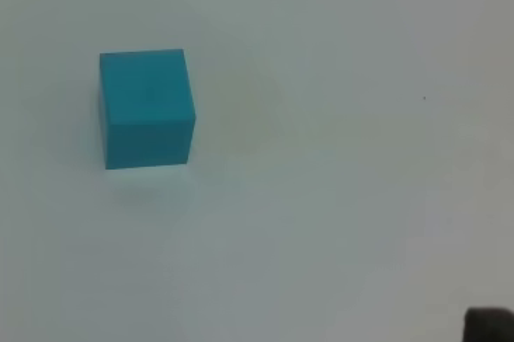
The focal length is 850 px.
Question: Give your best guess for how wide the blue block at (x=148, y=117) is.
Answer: The blue block at (x=148, y=117): about 4.0 cm.

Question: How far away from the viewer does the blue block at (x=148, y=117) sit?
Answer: 37.0 cm from the camera.

